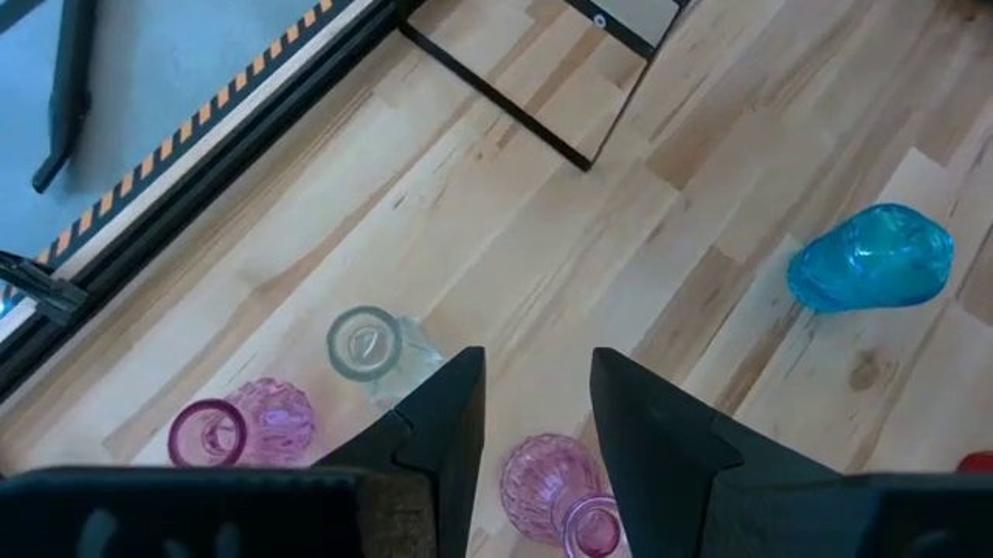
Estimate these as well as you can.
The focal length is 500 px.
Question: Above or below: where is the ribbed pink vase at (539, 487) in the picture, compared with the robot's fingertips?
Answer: below

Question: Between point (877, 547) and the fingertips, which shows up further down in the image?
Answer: point (877, 547)

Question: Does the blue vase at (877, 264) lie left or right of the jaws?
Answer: right

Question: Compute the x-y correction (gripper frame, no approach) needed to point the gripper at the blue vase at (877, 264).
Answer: right 23.4 centimeters, down 4.3 centimeters

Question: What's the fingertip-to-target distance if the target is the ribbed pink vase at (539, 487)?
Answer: about 22.1 centimeters

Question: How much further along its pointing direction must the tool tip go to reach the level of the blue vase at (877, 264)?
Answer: about 21.2 centimeters

